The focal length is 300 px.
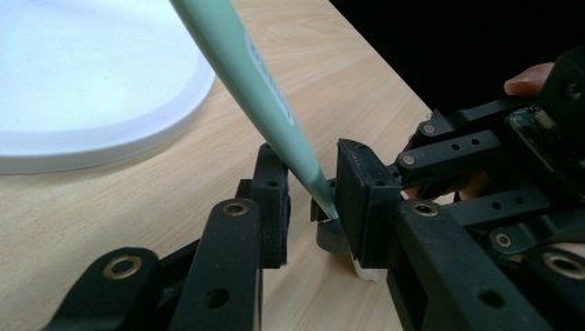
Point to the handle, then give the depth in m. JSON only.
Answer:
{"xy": [254, 76], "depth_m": 0.068}

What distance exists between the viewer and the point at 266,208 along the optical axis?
3.18 inches

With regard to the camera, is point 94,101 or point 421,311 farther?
point 94,101

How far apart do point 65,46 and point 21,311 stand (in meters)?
0.12

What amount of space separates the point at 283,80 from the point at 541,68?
174 mm

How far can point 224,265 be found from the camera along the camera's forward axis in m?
0.06

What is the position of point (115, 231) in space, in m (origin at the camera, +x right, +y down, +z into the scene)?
(-0.074, 0.027, 0.124)

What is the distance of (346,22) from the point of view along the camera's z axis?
446 millimetres

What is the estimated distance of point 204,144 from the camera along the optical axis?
17.4cm

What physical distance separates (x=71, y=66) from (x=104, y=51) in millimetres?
21

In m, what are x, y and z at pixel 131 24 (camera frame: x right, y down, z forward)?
(-0.096, -0.085, 0.178)

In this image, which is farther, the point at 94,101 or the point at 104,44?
the point at 104,44

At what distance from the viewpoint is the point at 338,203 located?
106 mm

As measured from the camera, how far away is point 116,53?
16.0 cm

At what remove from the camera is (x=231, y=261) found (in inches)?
2.30

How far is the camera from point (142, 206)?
5.34 inches

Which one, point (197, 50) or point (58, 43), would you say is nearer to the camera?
point (58, 43)

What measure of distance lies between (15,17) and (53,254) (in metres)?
0.11
